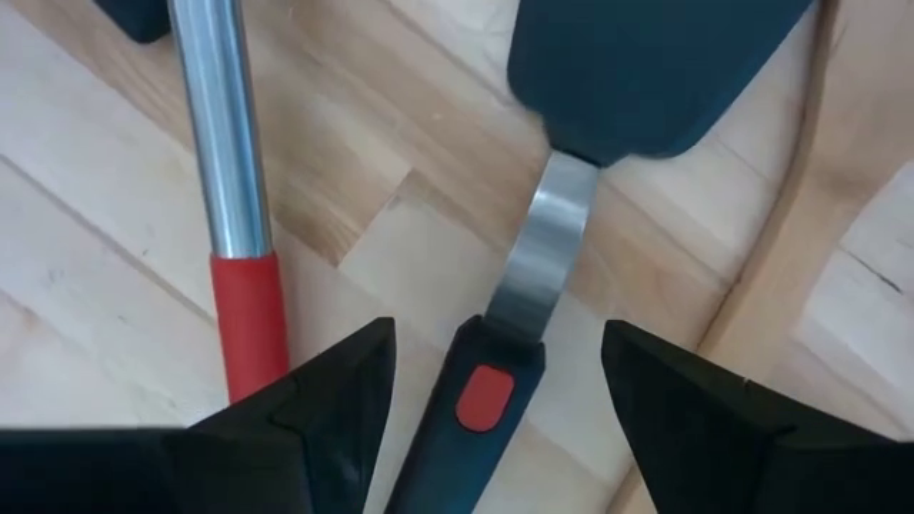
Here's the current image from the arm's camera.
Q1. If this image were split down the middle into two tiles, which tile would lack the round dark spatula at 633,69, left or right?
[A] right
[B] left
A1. B

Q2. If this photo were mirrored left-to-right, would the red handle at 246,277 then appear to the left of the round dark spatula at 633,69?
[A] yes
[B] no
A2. B

